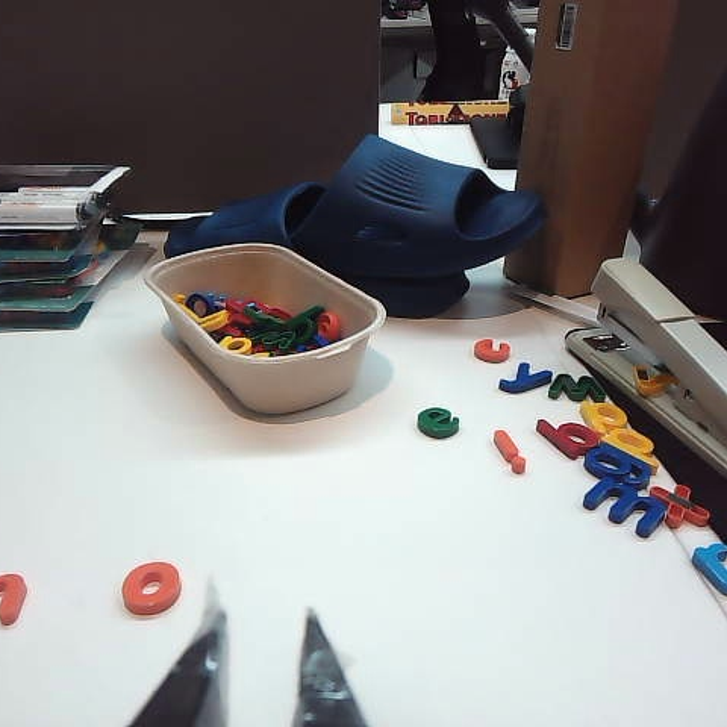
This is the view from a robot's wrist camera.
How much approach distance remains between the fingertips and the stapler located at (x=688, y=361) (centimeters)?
Approx. 26.3 cm.

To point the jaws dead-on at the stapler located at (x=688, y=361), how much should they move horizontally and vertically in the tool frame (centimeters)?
20.1 cm to the right / 11.5 cm down.

